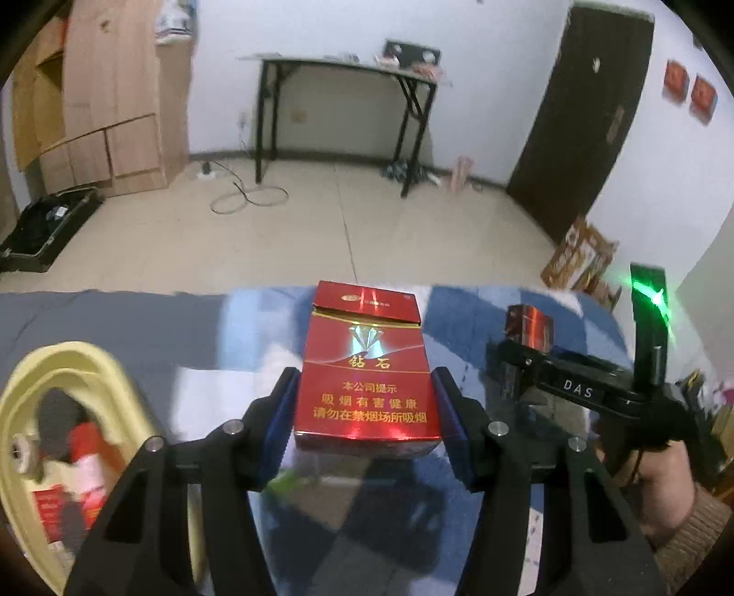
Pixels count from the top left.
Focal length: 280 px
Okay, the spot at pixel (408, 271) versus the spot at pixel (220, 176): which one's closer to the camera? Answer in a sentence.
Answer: That would be the spot at pixel (408, 271).
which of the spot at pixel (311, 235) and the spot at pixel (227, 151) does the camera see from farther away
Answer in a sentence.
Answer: The spot at pixel (227, 151) lies farther out.
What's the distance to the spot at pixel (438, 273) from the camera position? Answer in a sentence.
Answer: I'd estimate 111.7 cm.
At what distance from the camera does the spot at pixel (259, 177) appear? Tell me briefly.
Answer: Estimated at 126.3 cm.
